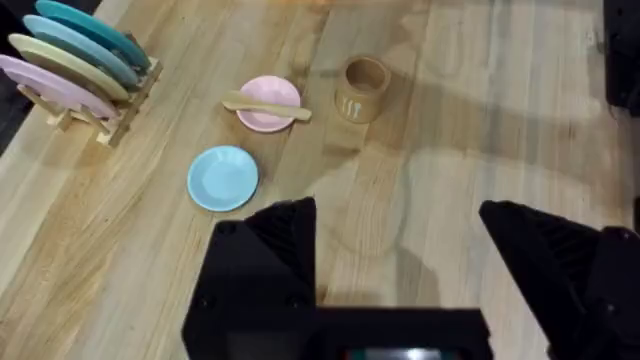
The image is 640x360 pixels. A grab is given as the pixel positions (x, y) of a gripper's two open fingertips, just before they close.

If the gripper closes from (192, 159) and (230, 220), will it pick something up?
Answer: Yes

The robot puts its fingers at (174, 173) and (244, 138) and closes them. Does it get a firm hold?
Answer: No

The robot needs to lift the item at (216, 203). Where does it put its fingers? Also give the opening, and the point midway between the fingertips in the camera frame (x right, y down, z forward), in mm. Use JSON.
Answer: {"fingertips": [[188, 200], [259, 161]], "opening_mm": 90, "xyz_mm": [-105, -4, 416]}

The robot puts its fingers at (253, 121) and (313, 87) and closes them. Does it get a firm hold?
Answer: No

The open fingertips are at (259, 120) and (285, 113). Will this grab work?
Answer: No

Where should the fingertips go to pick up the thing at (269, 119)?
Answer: [[236, 126], [307, 107]]

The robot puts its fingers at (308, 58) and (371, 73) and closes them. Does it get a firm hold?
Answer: No

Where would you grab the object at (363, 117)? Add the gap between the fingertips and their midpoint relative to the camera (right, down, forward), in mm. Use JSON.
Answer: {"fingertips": [[329, 85], [393, 98]], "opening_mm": 78, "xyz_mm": [53, -110, 434]}

